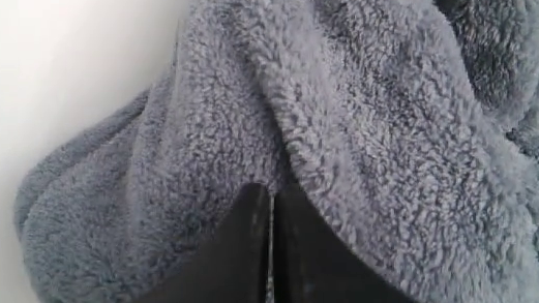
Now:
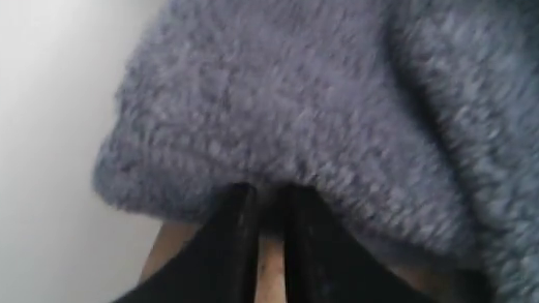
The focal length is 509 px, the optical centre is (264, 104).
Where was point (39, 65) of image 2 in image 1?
[92, 0]
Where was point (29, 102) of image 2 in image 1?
[81, 35]
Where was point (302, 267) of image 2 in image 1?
on the gripper
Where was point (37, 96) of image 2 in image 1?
[89, 30]
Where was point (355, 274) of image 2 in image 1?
on the gripper
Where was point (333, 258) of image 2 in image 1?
on the gripper
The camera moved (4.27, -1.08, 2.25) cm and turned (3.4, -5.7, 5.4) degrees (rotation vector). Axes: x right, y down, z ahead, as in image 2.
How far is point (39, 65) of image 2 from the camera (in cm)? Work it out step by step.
Match in image 1: (92, 0)
Lens distortion: small
With the camera's turn undone = (92, 0) rotated by (-3.4, 5.7, -5.4) degrees = (141, 47)
Parallax in x = 141 - 39 = 102 px
Pixels from centre = 141 - 264 = -123 px
Depth = (focal length × move right - pixels from centre × move ahead) / parallax = (509 × 4.27 - (-123) × 2.25) / 102 = (2173.43 - (-276.75)) / 102 = 2450.18 / 102 = 24.0 cm
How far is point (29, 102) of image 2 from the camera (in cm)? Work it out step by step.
Match in image 1: (81, 35)
Lens distortion: small
With the camera's turn undone = (81, 35) rotated by (-3.4, 5.7, -5.4) degrees = (133, 82)
Parallax in x = 133 - 29 = 104 px
Pixels from centre = 133 - 264 = -131 px
Depth = (focal length × move right - pixels from centre × move ahead) / parallax = (509 × 4.27 - (-131) × 2.25) / 104 = (2173.43 - (-294.75)) / 104 = 2468.18 / 104 = 23.7 cm
